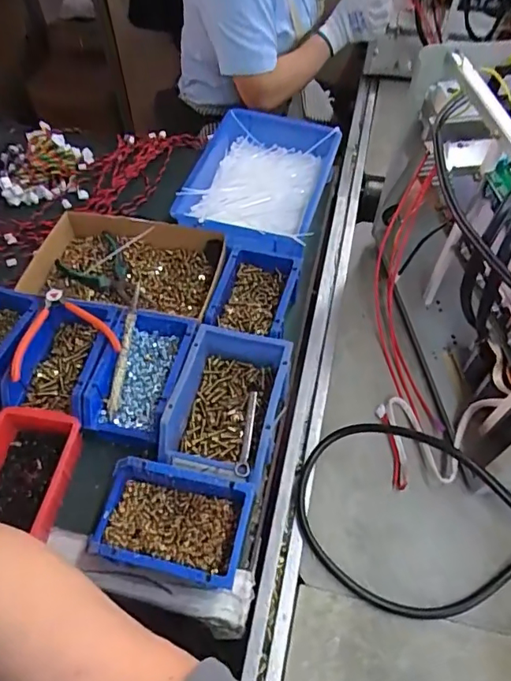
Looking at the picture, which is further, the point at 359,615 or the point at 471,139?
the point at 471,139

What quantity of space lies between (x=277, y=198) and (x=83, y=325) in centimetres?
37.3

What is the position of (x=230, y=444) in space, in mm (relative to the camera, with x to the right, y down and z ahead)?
(-29, 123, 592)

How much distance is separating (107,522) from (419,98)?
2.098 feet

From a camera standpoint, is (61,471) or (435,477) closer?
(61,471)

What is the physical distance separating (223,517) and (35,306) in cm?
36.9

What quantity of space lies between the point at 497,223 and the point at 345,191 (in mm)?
462

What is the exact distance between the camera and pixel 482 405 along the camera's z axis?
0.627 m

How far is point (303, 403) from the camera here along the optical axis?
691 millimetres

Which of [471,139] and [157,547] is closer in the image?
[157,547]

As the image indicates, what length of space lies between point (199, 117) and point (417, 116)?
2.449 ft

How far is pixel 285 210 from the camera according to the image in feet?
2.702

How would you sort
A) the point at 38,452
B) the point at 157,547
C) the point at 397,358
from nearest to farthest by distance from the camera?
1. the point at 157,547
2. the point at 38,452
3. the point at 397,358

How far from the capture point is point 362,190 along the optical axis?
954mm

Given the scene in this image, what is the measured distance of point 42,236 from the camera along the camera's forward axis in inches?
32.18

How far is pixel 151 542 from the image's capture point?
530 mm

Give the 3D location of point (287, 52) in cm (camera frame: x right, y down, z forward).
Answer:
(6.6, -60.0, 104.5)

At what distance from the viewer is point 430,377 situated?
0.699 metres

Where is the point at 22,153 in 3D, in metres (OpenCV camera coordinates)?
(-0.435, -0.350, 0.937)

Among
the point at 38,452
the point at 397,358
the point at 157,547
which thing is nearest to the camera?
the point at 157,547

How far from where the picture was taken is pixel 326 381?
69.6cm

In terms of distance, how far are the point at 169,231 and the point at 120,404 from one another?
28.4cm

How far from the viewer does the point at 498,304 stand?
568 millimetres
